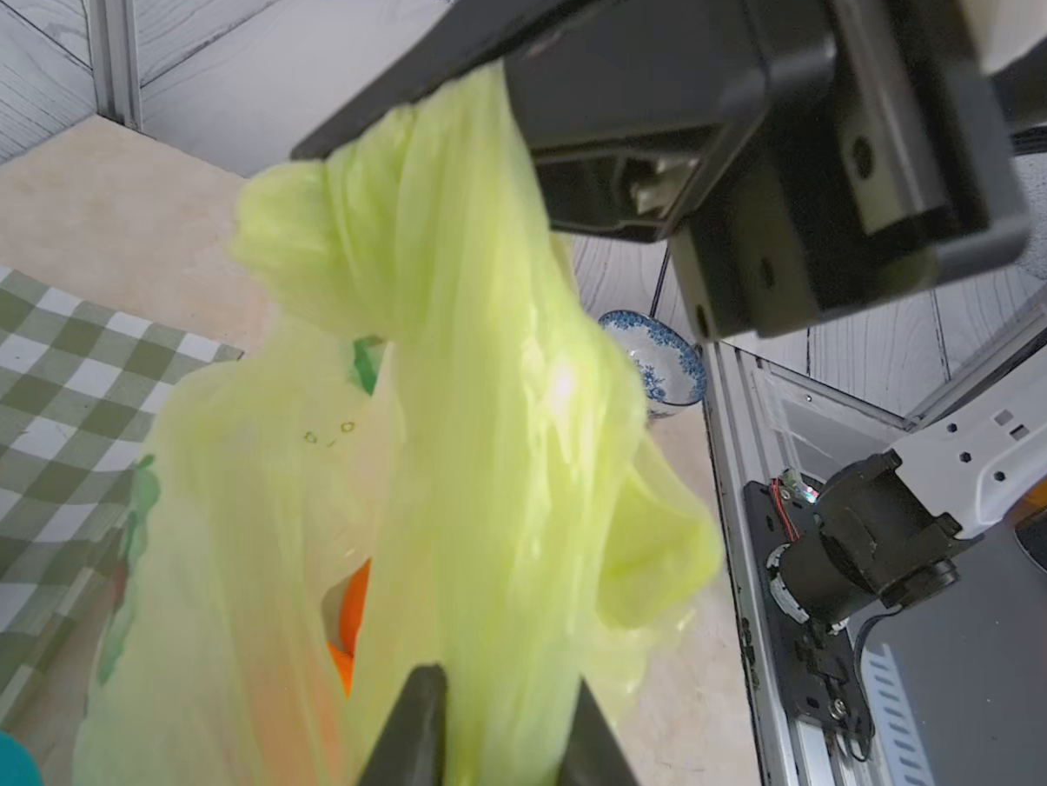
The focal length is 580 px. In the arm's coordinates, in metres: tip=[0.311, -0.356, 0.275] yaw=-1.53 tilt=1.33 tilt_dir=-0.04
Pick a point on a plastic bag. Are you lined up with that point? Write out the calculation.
Plastic bag: at (548, 489)
Spot straight below the gripper: (480, 686)
Offset right in the image ≈ -0.003 m
Offset up in the image ≈ 0.010 m
Image right, in the arm's axes = (cos(yaw), sin(yaw)) = (cos(-1.53), sin(-1.53)) = (0.041, -0.999)
Image up, in the arm's axes = (-sin(yaw), cos(yaw)) = (0.999, 0.041)
Move = offset right × image right + offset up × image up = -0.003 × (0.041, -0.999) + 0.010 × (0.999, 0.041) = (0.010, 0.003) m
Goal = tip + move = (0.311, -0.356) + (0.010, 0.003) = (0.321, -0.353) m
Length of the move = √(0.010² + 0.003²) = 0.010 m
Lined up (within 0.02 m)? 0.010 < 0.02, so yes
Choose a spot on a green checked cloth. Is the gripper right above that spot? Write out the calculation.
Green checked cloth: at (56, 373)
Spot straight below the gripper: (480, 686)
Offset right in the image ≈ -0.212 m
Offset up in the image ≈ 0.238 m
Image right, in the arm's axes = (cos(yaw), sin(yaw)) = (cos(-1.53), sin(-1.53)) = (0.041, -0.999)
Image up, in the arm's axes = (-sin(yaw), cos(yaw)) = (0.999, 0.041)
Move = offset right × image right + offset up × image up = -0.212 × (0.041, -0.999) + 0.238 × (0.999, 0.041) = (0.229, 0.222) m
Goal = tip + move = (0.311, -0.356) + (0.229, 0.222) = (0.540, -0.134) m
Length of the move = √(0.229² + 0.222²) = 0.319 m
Lined up (within 0.02 m)? 0.319 ≥ 0.02, so no
